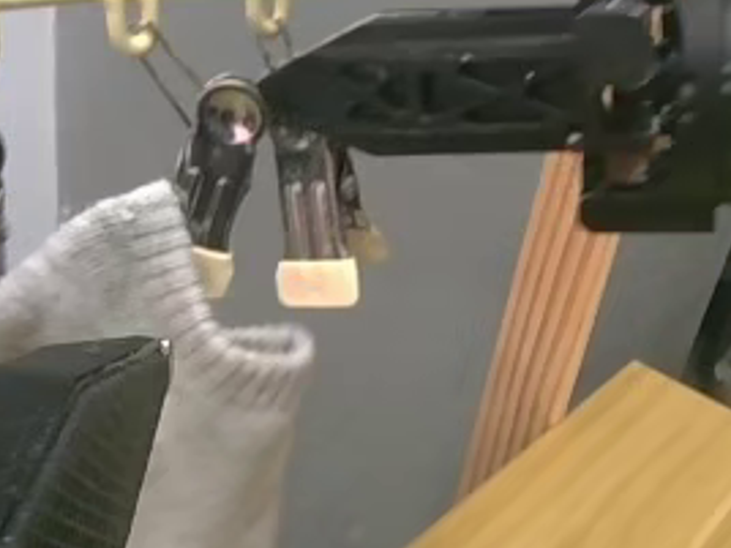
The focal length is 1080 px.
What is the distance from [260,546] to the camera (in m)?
0.30

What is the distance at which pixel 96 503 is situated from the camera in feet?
0.27

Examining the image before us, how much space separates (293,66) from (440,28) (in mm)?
32

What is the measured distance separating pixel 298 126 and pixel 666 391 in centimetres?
38.4

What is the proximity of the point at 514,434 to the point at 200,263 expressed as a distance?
319 mm

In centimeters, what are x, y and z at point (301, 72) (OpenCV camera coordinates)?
(-1.3, -4.2, 23.2)

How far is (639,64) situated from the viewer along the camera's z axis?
21.5cm

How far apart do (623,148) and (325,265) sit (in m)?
0.07

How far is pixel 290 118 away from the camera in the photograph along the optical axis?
23.6 centimetres

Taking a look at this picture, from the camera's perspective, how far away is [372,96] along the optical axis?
0.747ft

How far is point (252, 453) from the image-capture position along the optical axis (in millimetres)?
271

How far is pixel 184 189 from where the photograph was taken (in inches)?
9.82

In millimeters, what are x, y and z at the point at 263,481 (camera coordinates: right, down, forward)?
(-27, 55, 282)

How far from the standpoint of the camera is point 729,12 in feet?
0.71

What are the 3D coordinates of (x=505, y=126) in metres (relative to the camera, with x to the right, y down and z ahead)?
(0.029, -0.030, 0.223)

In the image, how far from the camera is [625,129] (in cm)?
22.0
